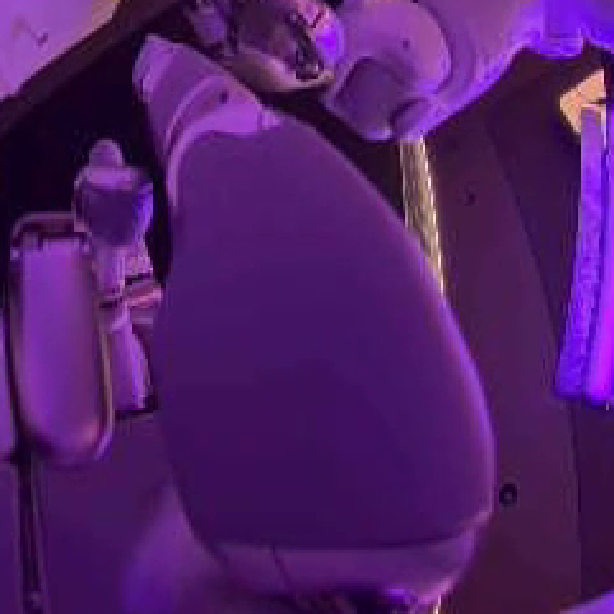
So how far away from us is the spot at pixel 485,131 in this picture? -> 2.19 m
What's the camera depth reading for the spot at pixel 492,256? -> 1.89 m
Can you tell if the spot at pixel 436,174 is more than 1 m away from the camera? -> yes
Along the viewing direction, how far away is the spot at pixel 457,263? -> 2.03 m
